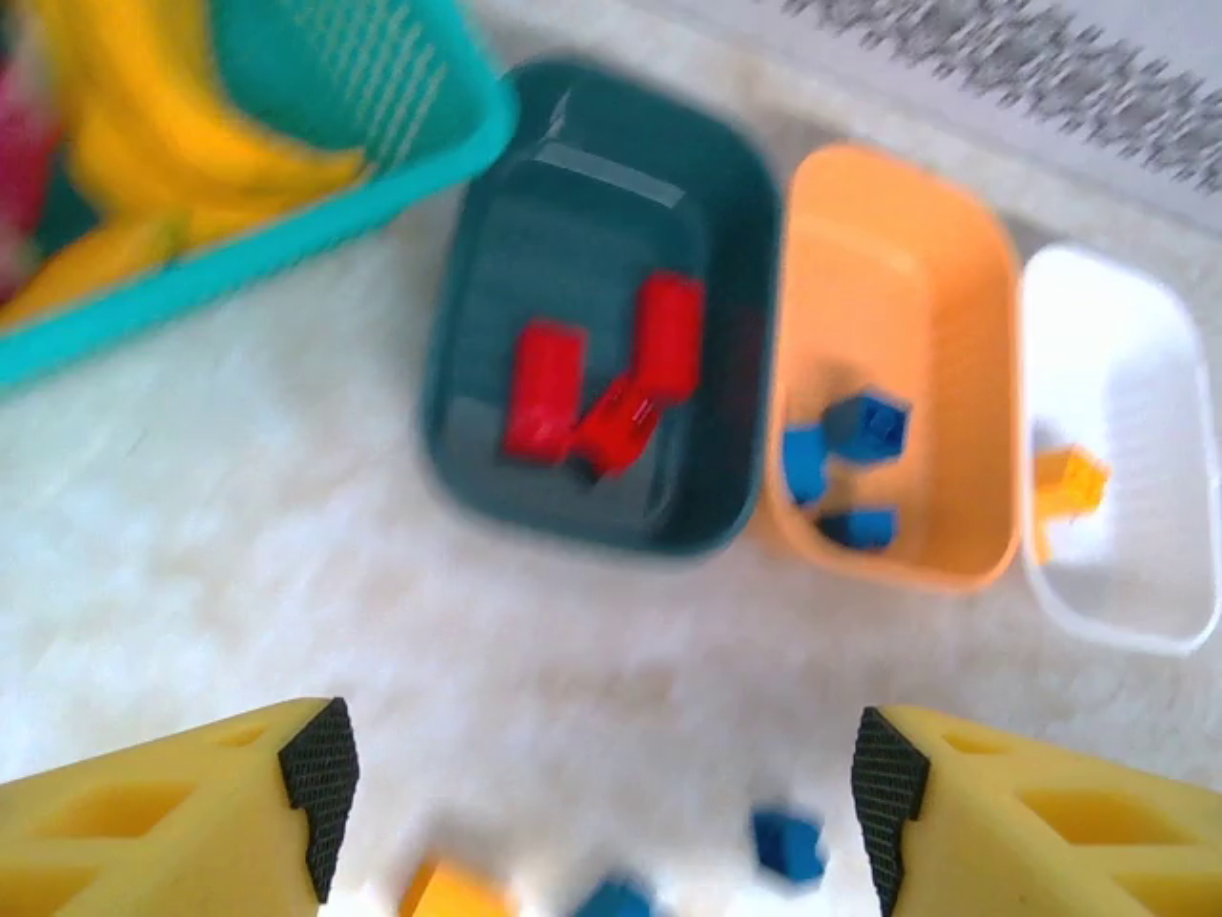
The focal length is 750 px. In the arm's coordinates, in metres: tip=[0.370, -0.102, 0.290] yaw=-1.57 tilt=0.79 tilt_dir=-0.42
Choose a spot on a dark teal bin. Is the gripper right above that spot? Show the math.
Dark teal bin: pixel (478, 249)
Spot straight below the gripper: (373, 676)
Offset right in the image ≈ 0.036 m
Offset up in the image ≈ 0.220 m
Image right, in the arm's axes = (cos(yaw), sin(yaw)) = (cos(-1.57), sin(-1.57)) = (0.001, -1.000)
Image up, in the arm's axes = (-sin(yaw), cos(yaw)) = (1.000, 0.001)
Move = offset right × image right + offset up × image up = 0.036 × (0.001, -1.000) + 0.220 × (1.000, 0.001) = (0.220, -0.036) m
Target = tip + move = (0.370, -0.102) + (0.220, -0.036) = (0.590, -0.138) m
Distance to move = √(0.220² + (-0.036)²) = 0.223 m
Lined up (within 0.02 m)? 0.223 ≥ 0.02, so no
